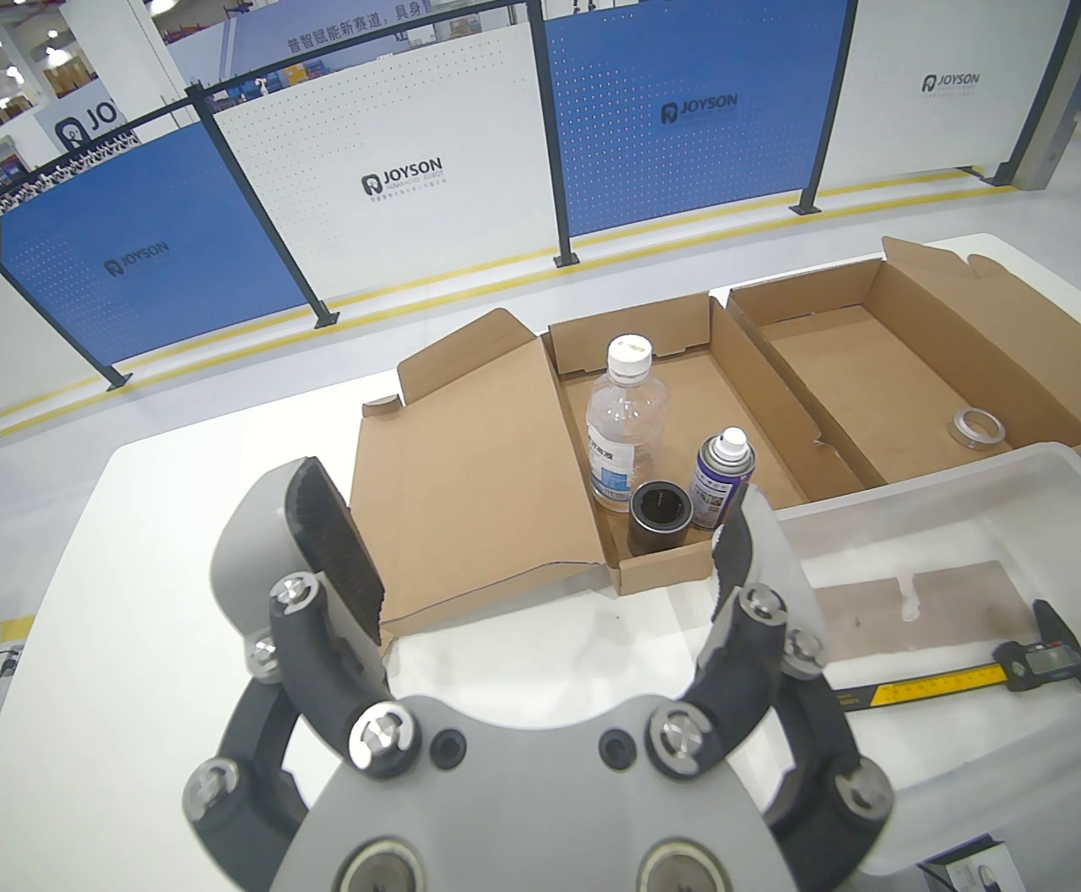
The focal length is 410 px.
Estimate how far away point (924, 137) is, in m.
2.019
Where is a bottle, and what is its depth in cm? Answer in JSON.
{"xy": [628, 404], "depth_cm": 30.0}
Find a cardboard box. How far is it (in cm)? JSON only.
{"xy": [899, 342], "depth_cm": 48.3}
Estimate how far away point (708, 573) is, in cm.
35.5
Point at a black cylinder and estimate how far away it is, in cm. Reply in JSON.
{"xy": [659, 503], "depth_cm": 34.2}
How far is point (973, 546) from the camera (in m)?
0.330
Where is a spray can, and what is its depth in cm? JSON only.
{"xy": [726, 456], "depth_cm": 30.9}
